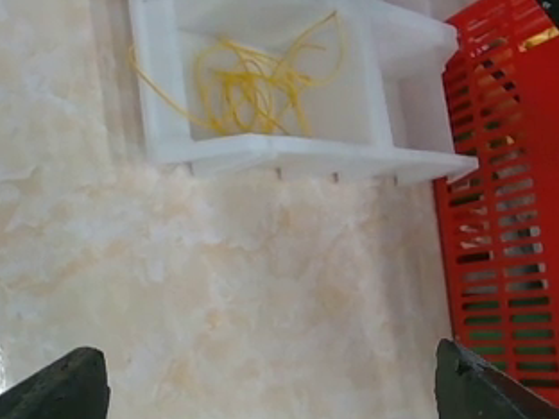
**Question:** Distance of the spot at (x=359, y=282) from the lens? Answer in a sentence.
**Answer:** The spot at (x=359, y=282) appears at a camera distance of 60.8 cm.

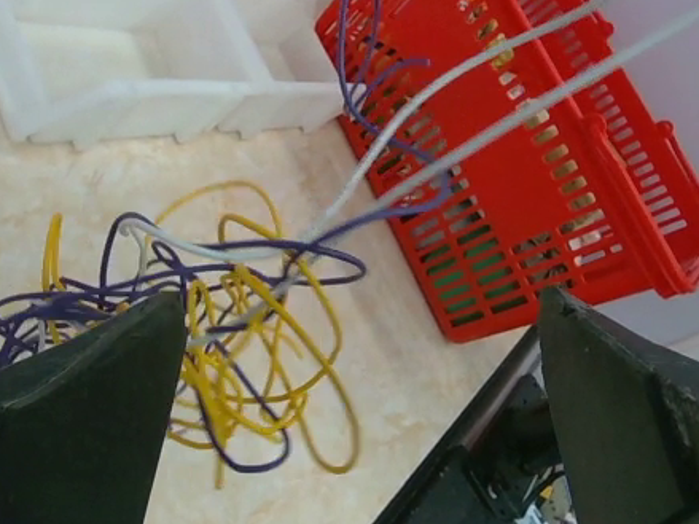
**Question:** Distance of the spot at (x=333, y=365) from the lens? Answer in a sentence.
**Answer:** The spot at (x=333, y=365) appears at a camera distance of 51.9 cm.

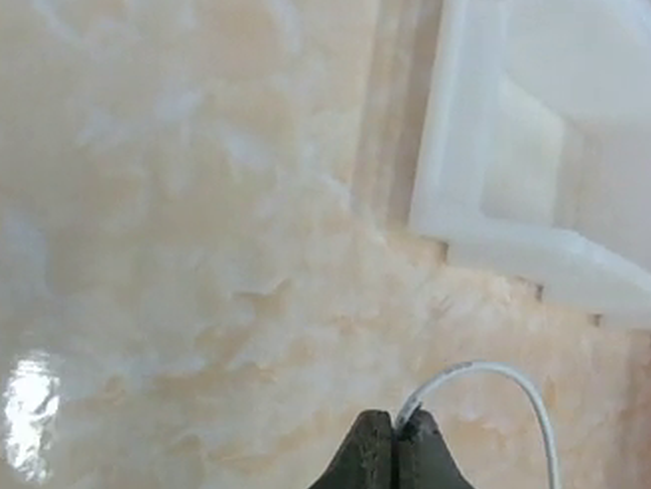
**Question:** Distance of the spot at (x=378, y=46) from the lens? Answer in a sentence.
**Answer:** The spot at (x=378, y=46) appears at a camera distance of 35.0 cm.

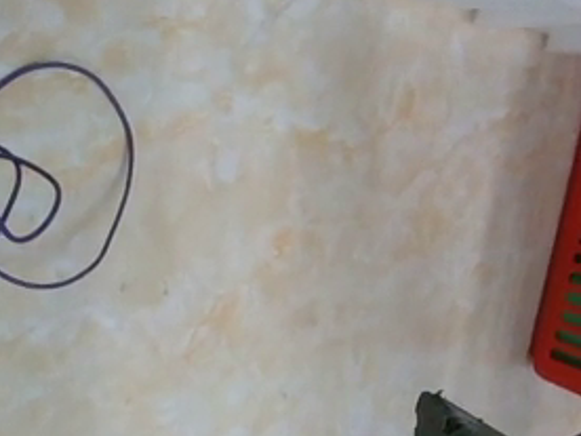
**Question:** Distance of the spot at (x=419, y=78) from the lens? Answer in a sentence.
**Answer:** The spot at (x=419, y=78) appears at a camera distance of 46.6 cm.

